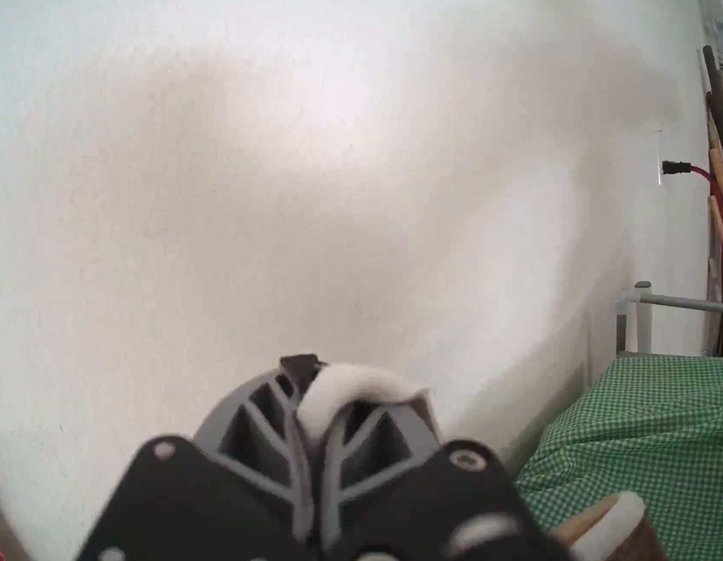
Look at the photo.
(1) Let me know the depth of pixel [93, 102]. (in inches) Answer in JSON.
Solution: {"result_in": 7.1}
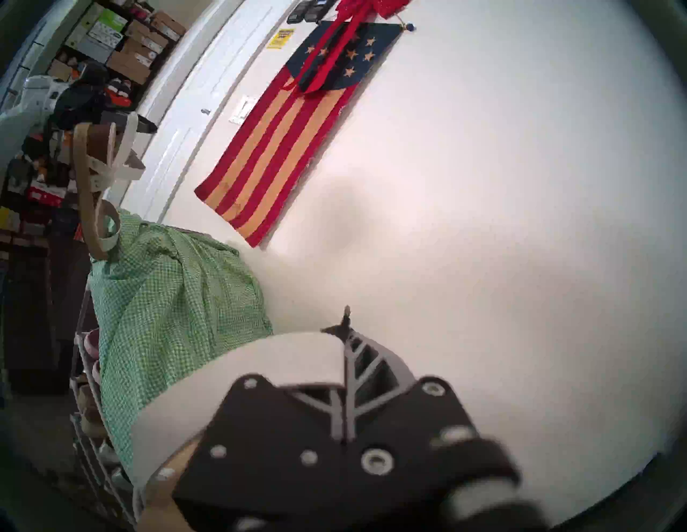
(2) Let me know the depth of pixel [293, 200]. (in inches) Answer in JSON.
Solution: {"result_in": 26.1}
